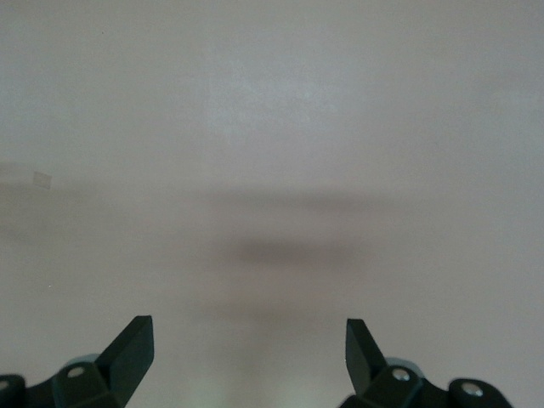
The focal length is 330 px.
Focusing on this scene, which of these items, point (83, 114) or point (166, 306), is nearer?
point (83, 114)

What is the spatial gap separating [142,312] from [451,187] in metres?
0.585

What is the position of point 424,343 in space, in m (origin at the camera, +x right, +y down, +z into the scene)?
(0.276, 0.254, 0.598)

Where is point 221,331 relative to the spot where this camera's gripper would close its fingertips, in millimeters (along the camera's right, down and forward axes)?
(-86, 172, 439)

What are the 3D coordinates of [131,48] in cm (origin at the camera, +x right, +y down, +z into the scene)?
(-22.5, -24.7, 51.4)

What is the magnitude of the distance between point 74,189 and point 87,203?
0.033 m

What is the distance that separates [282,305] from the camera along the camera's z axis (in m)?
0.591

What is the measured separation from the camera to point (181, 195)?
0.556 m

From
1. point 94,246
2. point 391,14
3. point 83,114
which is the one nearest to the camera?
point 391,14

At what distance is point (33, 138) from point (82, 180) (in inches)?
4.04

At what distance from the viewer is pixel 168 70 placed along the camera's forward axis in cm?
51.9

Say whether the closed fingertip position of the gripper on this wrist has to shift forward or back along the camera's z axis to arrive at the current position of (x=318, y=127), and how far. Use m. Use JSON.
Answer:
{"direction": "forward", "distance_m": 0.366}

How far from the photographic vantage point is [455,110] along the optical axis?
20.47 inches

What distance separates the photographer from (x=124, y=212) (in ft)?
1.851

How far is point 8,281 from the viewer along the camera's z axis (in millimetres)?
593

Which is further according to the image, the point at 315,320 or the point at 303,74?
the point at 315,320

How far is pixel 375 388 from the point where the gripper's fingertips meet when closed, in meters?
0.077

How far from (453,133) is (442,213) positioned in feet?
0.438

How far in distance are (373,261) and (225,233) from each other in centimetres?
26.1

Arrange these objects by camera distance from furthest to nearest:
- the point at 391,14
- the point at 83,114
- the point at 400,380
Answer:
the point at 83,114 > the point at 391,14 > the point at 400,380

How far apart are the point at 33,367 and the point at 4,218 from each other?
11.60 inches

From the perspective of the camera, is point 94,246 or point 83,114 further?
point 94,246

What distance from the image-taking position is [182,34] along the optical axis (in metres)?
0.508

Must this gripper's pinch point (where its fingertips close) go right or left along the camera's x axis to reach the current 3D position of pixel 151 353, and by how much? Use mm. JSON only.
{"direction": "left", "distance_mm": 47}

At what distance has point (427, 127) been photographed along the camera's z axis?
0.526m

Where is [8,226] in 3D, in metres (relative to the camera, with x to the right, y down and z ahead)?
(-0.469, 0.037, 0.573)

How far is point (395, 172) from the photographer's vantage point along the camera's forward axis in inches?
21.31
